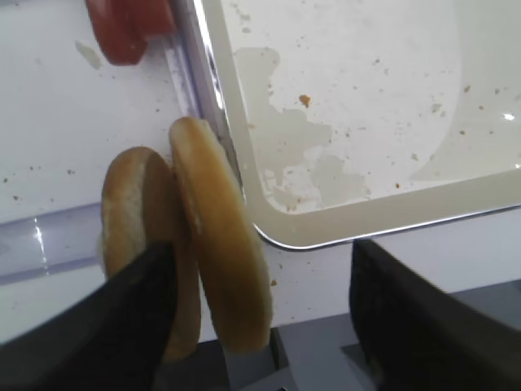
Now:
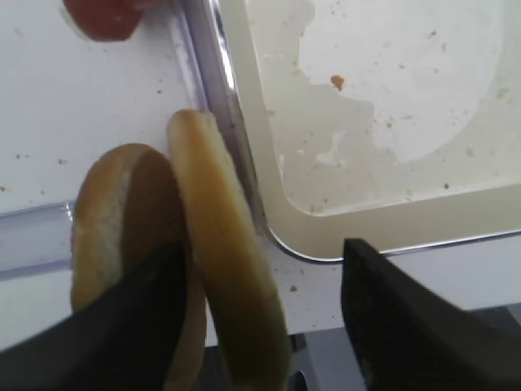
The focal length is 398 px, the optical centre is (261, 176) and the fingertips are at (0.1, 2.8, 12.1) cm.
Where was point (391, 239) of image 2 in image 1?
[356, 229]
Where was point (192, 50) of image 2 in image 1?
[186, 75]
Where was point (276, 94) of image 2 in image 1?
[255, 111]
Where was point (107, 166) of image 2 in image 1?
[125, 159]
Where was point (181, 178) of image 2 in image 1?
[184, 162]
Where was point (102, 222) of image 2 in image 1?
[126, 199]
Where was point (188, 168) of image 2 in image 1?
[190, 153]
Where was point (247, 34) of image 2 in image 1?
[231, 63]
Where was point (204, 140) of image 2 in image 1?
[202, 135]
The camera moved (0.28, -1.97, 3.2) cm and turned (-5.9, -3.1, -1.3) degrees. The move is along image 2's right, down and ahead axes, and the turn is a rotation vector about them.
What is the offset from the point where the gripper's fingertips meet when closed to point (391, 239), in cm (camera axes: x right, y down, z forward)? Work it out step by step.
Match in image 1: (356, 229)
Lens distortion: small
With the camera's turn undone = (356, 229) rotated by (5.9, 3.1, 1.3) degrees = (377, 191)
Shift in y = 191 - 239 = -48 px
Pixels from centre = 191 - 176 = 15 px
Depth = (focal length * move down - pixels from centre * move ahead) / shift = (398 * (-1.97) - 15 * 3.2) / (-48) = (-784.06 - 48) / (-48) = -832.06 / (-48) = 17.3 cm
Right of the camera = (x - centre x) * depth / focal length = (391 - 261) * 17.3 / 398 = 5.7 cm
Down from the camera = (y - centre y) * depth / focal length = (239 - 176) * 17.3 / 398 = 2.7 cm
From the fingertips = (right, down, depth) - fingertips = (5.7, 2.7, 17.3) - (0.1, 2.8, 12.1) = (5.6, -0.1, 5.2) cm
Between the fingers? no
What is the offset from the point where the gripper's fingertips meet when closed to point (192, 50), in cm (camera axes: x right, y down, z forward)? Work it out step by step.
Match in image 1: (186, 75)
Lens distortion: small
With the camera's turn undone = (186, 75) rotated by (5.9, 3.1, 1.3) degrees = (209, 30)
Shift in y = 30 - 50 = -20 px
Pixels from centre = 30 - 176 = -146 px
Depth = (focal length * move down - pixels from centre * move ahead) / shift = (398 * (-1.97) - (-146) * 3.2) / (-20) = (-784.06 - (-467.2)) / (-20) = -316.86 / (-20) = 15.8 cm
Right of the camera = (x - centre x) * depth / focal length = (192 - 261) * 15.8 / 398 = -2.7 cm
Down from the camera = (y - centre y) * depth / focal length = (50 - 176) * 15.8 / 398 = -5.0 cm
From the fingertips = (right, down, depth) - fingertips = (-2.7, -5.0, 15.8) - (0.1, 2.8, 12.1) = (-2.8, -7.8, 3.7) cm
Between the fingers? no
